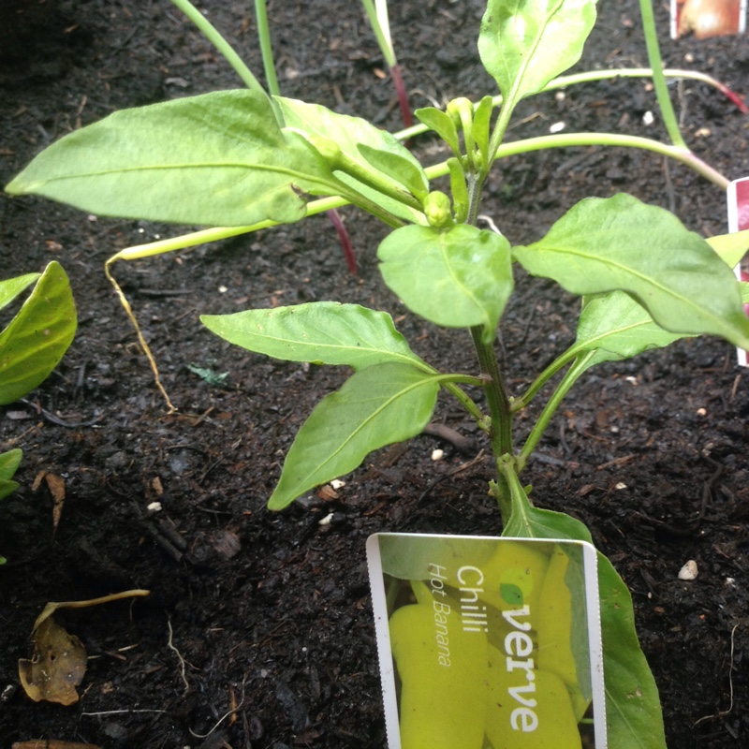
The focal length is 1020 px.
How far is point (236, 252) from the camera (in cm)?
43.8
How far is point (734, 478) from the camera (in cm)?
33.6
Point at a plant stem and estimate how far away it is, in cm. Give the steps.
Position in the image: (494, 395)
Edge pixels: (479, 326), (506, 452)
Size in pixels = sqrt((506 - 479)^2 + (452 - 326)^2) = 129 px
True size: about 3.5 cm
Distance from the camera = focal length * true size / size in pixels = 1020 * 3.5 / 129 = 27.7 cm
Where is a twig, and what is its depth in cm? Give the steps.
Position in the image: (730, 684)
Edge pixels: (716, 717), (738, 624)
Size in pixels = sqrt((738 - 716)^2 + (717 - 624)^2) = 96 px
True size: about 2.7 cm
Distance from the camera = focal length * true size / size in pixels = 1020 * 2.7 / 96 = 28.7 cm
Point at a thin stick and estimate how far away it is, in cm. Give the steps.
Position in the image: (178, 656)
Edge pixels: (167, 617), (187, 692)
Size in pixels = sqrt((187 - 167)^2 + (692 - 617)^2) = 78 px
True size: about 2.4 cm
Distance from the camera = focal length * true size / size in pixels = 1020 * 2.4 / 78 = 31.4 cm
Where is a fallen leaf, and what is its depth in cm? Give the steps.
Position in the image: (53, 665)
Edge pixels: (50, 701), (53, 619)
Size in pixels = sqrt((53 - 50)^2 + (701 - 619)^2) = 82 px
True size: about 2.4 cm
Distance from the camera = focal length * true size / size in pixels = 1020 * 2.4 / 82 = 29.9 cm
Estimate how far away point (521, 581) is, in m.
0.250
